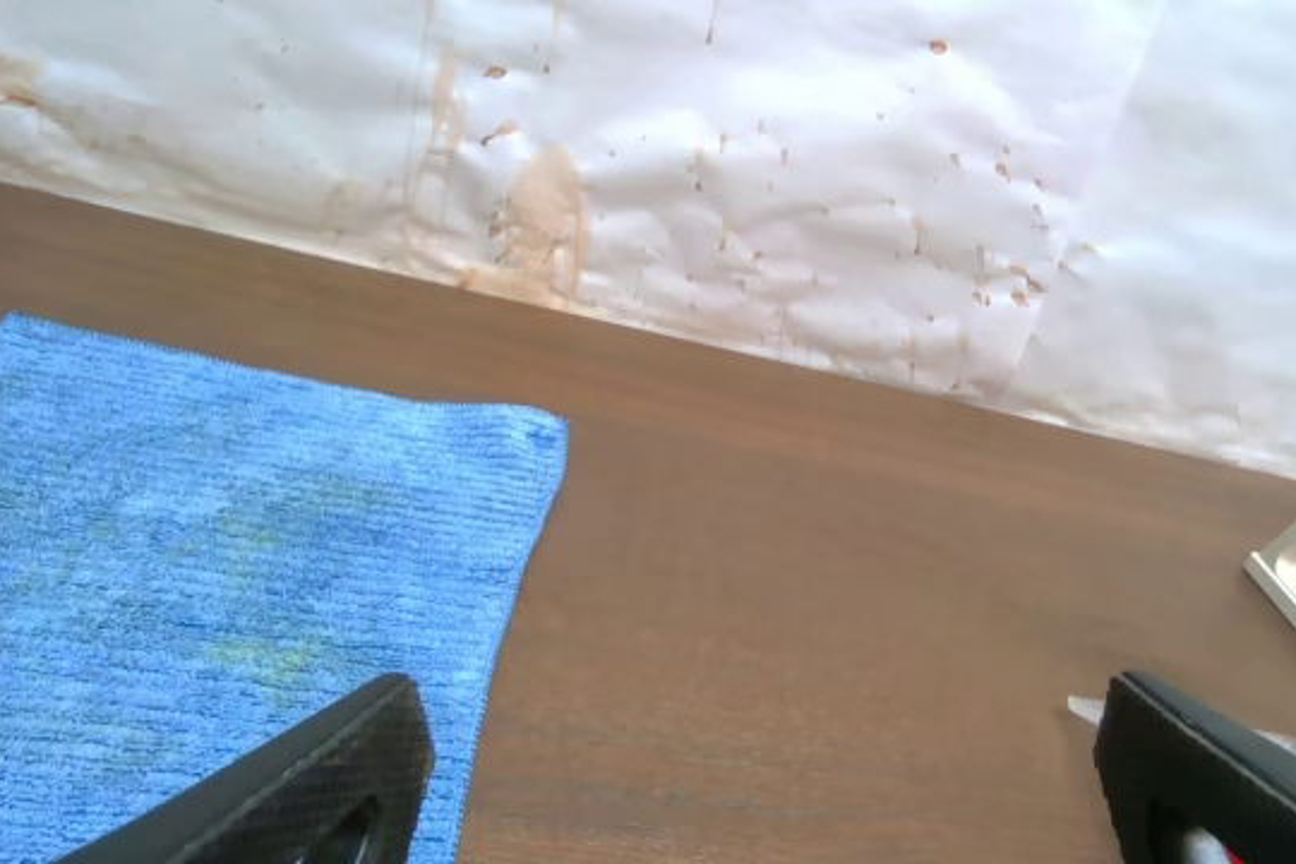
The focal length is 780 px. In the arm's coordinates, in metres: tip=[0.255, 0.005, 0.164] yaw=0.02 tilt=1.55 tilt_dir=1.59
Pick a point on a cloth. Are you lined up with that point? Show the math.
Cloth: at (224, 574)
Where the gripper would land if lowered vertically: below the picture
Offset right in the picture ≈ -0.178 m
Offset up in the picture ≈ 0.158 m
Picture right, in the arm's axes = (cos(yaw), sin(yaw)) = (cos(0.02), sin(0.02)) = (1.000, 0.020)
Picture up, in the arm's axes = (-sin(yaw), cos(yaw)) = (-0.020, 1.000)
Move = offset right * picture right + offset up * picture up = -0.178 * (1.000, 0.020) + 0.158 * (-0.020, 1.000) = (-0.181, 0.154) m
Target = tip + move = (0.255, 0.005) + (-0.181, 0.154) = (0.074, 0.159) m
Distance to move = sqrt((-0.181)^2 + 0.154^2) = 0.238 m
Lined up (within 0.02 m)? 0.238 >= 0.02, so no
